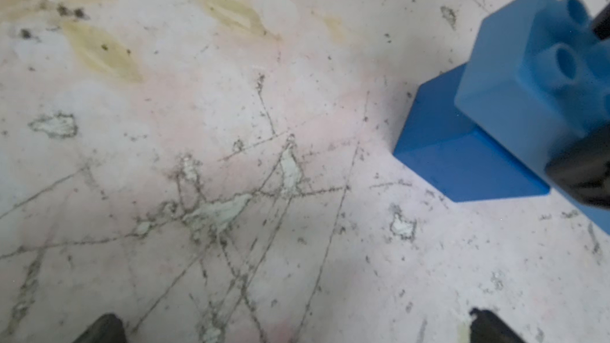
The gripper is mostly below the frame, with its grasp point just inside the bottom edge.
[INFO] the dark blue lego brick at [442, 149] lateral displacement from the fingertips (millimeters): right: 46
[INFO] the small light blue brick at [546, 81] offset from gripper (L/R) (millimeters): right: 58
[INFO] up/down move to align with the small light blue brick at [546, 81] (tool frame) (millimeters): up: 53
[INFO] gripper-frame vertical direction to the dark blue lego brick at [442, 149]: up
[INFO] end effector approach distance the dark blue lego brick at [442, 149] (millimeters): 44
